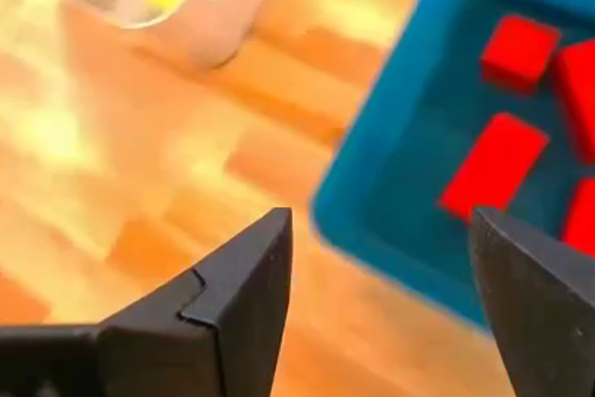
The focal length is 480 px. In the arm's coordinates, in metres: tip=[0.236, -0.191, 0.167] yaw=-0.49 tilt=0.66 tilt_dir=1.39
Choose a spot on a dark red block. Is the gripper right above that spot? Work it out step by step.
Dark red block: at (516, 55)
Spot straight below the gripper: (431, 255)
Gap right in the image ~ 0.052 m
Gap up in the image ~ 0.106 m
Image right, in the arm's axes = (cos(yaw), sin(yaw)) = (cos(-0.49), sin(-0.49)) = (0.882, -0.471)
Image up, in the arm's axes = (-sin(yaw), cos(yaw)) = (0.471, 0.882)
Move = gap right * image right + gap up * image up = 0.052 * (0.882, -0.471) + 0.106 * (0.471, 0.882) = (0.096, 0.069) m
New position = tip + move = (0.236, -0.191) + (0.096, 0.069) = (0.332, -0.122) m
Distance to move = sqrt(0.096**2 + 0.069**2) = 0.118 m
Lined up (within 0.02 m)? 0.118 >= 0.02, so no
